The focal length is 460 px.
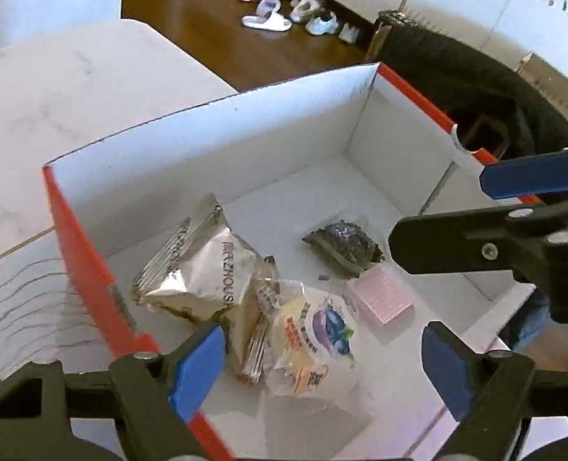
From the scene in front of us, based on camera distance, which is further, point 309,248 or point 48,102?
point 48,102

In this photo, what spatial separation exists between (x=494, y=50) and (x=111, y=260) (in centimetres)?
176.1

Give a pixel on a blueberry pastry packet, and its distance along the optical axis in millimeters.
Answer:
(316, 340), 261 millimeters

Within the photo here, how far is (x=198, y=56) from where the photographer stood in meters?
1.83

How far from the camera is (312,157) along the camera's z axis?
41.2 cm

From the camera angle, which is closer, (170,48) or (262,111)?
(262,111)

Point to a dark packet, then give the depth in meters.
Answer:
(344, 242), 0.347 meters

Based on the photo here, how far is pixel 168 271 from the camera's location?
0.27m

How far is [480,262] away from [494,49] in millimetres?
1811

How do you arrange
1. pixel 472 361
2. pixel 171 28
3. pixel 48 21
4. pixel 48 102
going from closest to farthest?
pixel 472 361 → pixel 48 102 → pixel 48 21 → pixel 171 28

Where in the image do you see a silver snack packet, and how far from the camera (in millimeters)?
(199, 266), 276 millimeters

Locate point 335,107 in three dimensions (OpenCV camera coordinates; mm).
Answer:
(42, -102, 374)

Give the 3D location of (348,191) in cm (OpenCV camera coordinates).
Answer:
(5.8, -3.5, 41.4)

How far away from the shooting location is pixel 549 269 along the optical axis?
0.09m

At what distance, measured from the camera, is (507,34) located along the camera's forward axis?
1.53 meters

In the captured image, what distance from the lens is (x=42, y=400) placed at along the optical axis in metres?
0.08

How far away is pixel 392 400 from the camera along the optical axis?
0.987 feet

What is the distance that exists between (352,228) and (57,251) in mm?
229

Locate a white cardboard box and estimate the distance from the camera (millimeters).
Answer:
[81,242], 210 millimeters

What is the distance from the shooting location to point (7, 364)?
25.6 centimetres

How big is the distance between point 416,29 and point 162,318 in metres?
0.57
